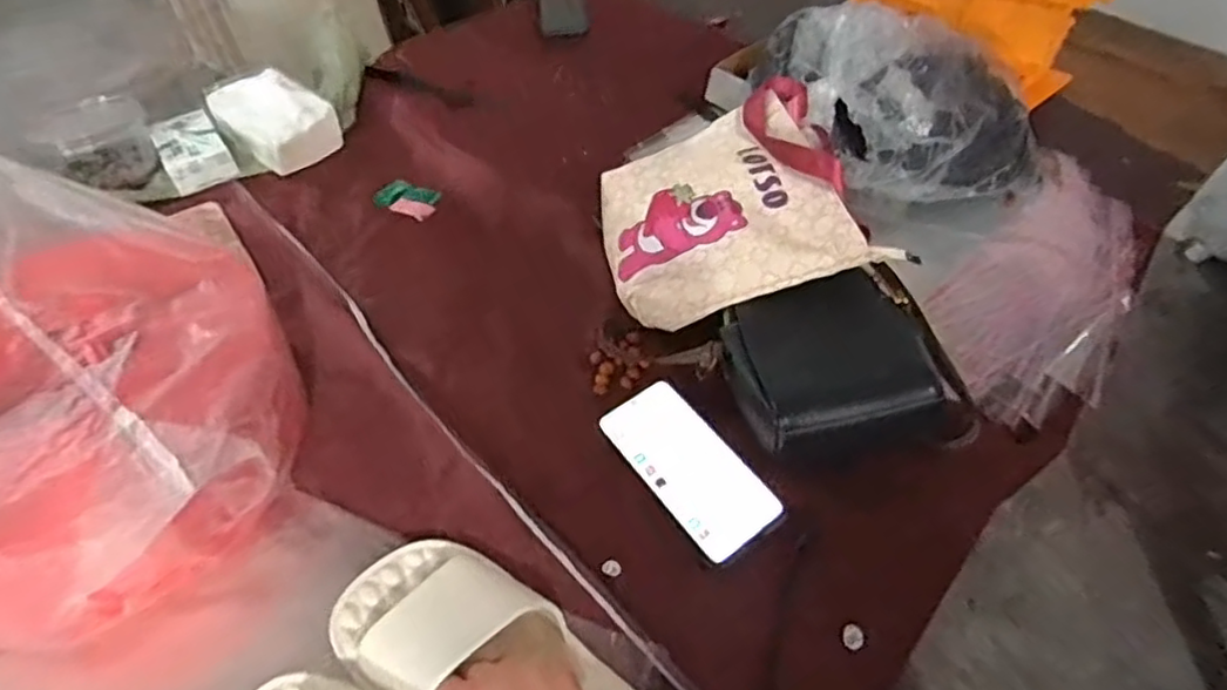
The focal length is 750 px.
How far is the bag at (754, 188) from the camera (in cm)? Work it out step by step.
Opposite edges: (615, 296), (841, 168)
True size across the line of sight ≈ 26.0 cm
Size in the image = √((841 − 615)² + (296 − 168)²) = 260 px
Depth = focal length × true size ÷ size in the image = 750 × 26.0 ÷ 260 = 75.0 cm
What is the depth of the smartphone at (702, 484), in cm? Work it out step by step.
Opposite edges: (630, 398), (751, 541)
True size across the line of sight ≈ 15.1 cm
Size in the image = √((751 − 630)² + (541 − 398)²) = 187 px
Depth = focal length × true size ÷ size in the image = 750 × 15.1 ÷ 187 = 60.6 cm
